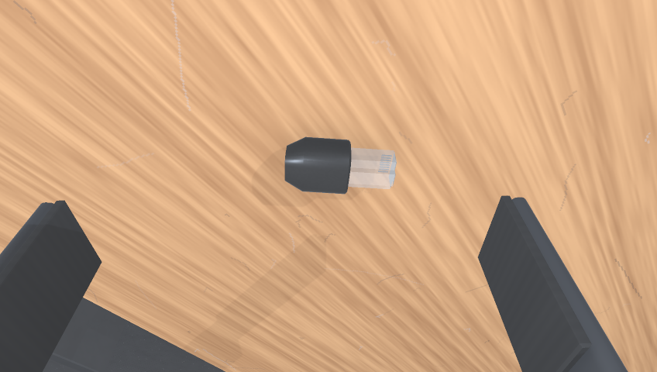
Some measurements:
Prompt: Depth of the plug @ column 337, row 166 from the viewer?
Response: Maybe 12.2 centimeters.

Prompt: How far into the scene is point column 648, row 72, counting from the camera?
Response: 11.5 centimeters, roughly.

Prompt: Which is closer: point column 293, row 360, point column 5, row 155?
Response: The closer one is point column 5, row 155.

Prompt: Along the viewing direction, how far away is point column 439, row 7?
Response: Estimated at 10.4 centimeters.

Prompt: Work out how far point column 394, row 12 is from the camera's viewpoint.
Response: Around 10.5 centimeters.

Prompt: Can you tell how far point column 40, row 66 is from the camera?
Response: It's about 11.6 centimeters away.

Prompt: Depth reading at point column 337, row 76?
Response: Point column 337, row 76 sits about 11.7 centimeters away.

